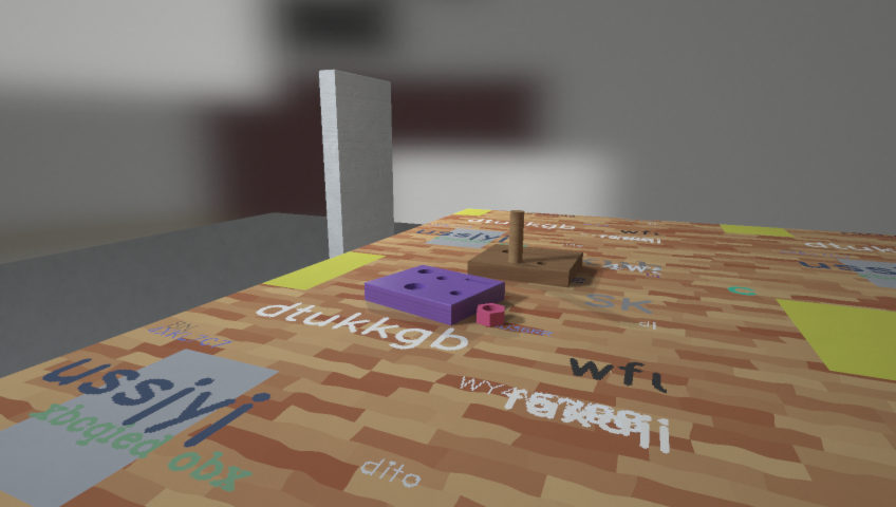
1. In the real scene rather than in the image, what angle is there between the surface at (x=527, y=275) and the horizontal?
~90 degrees
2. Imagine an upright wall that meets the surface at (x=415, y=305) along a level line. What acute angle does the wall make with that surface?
~0 degrees
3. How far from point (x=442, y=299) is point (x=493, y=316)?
~0.033 m
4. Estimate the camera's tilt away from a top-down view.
~77 degrees
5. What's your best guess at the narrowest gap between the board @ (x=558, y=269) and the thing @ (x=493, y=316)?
~0.079 m
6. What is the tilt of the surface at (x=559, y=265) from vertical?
~89 degrees
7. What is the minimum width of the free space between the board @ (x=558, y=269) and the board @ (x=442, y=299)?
~0.033 m
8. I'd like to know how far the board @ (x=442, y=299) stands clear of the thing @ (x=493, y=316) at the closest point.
~0.005 m
